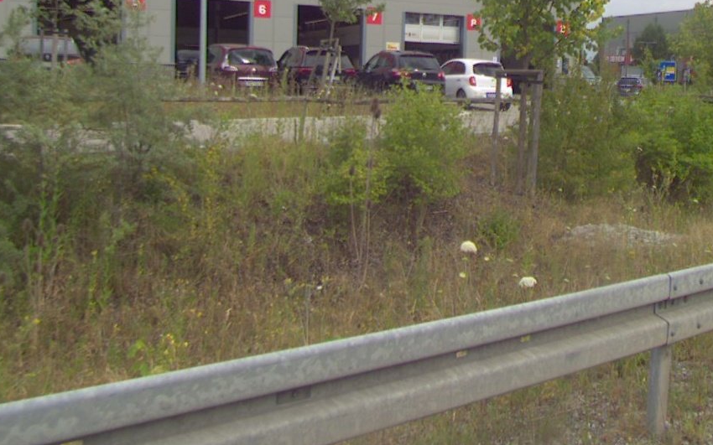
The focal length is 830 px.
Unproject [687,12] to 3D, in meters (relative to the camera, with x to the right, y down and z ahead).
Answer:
(8.32, -5.05, 19.93)

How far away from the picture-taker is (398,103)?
11.3 m

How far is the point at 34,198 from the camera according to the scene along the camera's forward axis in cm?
925

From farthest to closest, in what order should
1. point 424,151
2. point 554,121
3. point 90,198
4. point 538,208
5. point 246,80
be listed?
1. point 246,80
2. point 554,121
3. point 538,208
4. point 424,151
5. point 90,198

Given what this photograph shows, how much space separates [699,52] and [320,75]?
9.62m

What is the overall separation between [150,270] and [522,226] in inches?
198

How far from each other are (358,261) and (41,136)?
406 cm

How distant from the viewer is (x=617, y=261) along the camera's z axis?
10.2m

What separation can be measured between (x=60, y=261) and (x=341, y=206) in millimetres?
3479

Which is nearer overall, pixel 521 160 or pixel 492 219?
pixel 492 219

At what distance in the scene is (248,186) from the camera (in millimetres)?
10571

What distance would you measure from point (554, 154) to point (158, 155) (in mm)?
6714

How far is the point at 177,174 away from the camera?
10.9m

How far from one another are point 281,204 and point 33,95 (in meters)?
3.49

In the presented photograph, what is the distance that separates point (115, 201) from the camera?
9.69 meters

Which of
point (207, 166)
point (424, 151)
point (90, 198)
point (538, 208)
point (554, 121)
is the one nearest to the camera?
point (90, 198)

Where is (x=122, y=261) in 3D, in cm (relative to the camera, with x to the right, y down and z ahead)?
(-257, 39, 958)

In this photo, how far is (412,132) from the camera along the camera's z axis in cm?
1069

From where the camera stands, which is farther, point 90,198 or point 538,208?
point 538,208

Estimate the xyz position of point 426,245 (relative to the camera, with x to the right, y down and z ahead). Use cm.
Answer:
(91, 28, 1074)

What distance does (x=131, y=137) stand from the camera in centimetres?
923

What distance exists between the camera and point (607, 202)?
50.0ft

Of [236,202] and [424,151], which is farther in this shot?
[424,151]
